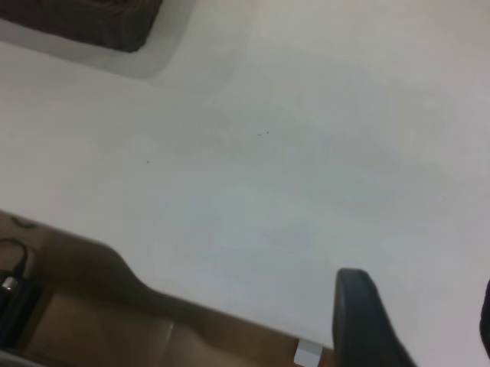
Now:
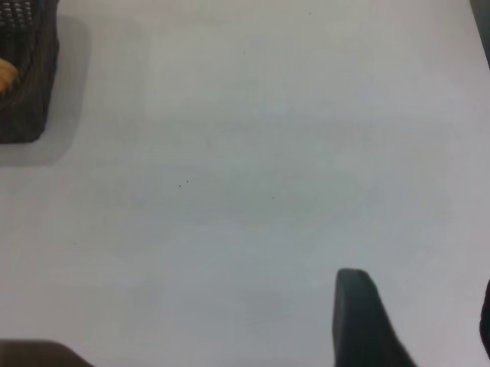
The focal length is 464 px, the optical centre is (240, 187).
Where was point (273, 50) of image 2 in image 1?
[392, 21]
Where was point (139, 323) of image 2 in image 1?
[188, 254]
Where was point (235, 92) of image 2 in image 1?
[340, 55]
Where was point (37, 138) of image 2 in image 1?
[136, 50]
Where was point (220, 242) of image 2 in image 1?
[284, 201]
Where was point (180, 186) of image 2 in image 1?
[259, 135]
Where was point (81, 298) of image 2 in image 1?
[142, 214]
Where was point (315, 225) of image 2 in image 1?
[383, 213]
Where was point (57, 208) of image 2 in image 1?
[140, 123]
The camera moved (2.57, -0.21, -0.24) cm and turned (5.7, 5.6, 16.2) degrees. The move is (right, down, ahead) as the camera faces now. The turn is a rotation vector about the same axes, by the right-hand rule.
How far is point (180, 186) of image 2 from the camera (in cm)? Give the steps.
In image 1: (259, 135)
Lens distortion: small
Corrected for the turn = (259, 135) rotated by (-5.7, -5.6, -16.2) degrees = (205, 184)
Parallax in x = 205 - 180 = 25 px
Pixels from centre = 205 - 240 = -35 px
Depth = (focal length * move right - pixels from centre * move ahead) / parallax = (464 * 2.57 - (-35) * (-0.24)) / 25 = (1192.48 - 8.4) / 25 = 1184.08 / 25 = 47.4 cm
